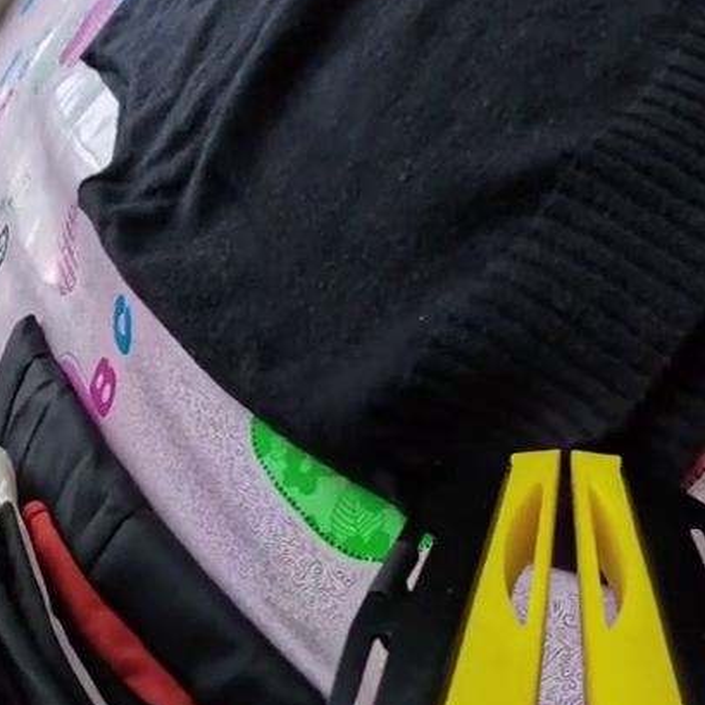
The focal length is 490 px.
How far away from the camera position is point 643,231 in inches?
6.51

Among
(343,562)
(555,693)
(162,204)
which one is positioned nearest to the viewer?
(555,693)

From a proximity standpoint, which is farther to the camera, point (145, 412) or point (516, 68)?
point (145, 412)

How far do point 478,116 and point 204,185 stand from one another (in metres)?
0.173

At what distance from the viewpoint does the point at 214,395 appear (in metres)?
0.285

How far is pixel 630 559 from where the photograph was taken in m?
0.073

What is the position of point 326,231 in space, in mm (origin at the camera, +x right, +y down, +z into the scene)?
(-15, -60, 252)

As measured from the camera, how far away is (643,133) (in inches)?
6.77

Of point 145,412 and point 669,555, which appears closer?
point 669,555

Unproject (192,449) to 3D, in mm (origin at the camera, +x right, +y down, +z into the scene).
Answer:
(-101, 54, 300)

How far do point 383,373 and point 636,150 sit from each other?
14.4cm

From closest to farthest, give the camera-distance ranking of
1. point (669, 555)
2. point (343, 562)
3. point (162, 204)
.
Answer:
point (669, 555) < point (343, 562) < point (162, 204)

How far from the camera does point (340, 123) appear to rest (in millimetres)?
263

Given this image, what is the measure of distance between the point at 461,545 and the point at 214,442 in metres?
0.217

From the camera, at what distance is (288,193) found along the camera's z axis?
27.2 cm

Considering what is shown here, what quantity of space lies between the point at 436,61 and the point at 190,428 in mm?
242

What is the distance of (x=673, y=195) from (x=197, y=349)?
9.89 inches

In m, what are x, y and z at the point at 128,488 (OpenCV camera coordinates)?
(-0.165, 0.085, 0.336)

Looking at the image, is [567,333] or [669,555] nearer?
[669,555]

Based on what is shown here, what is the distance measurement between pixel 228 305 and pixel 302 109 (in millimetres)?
119

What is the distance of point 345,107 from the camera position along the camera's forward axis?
0.264m

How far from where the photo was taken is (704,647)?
51mm

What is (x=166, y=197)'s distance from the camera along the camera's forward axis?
0.331 m
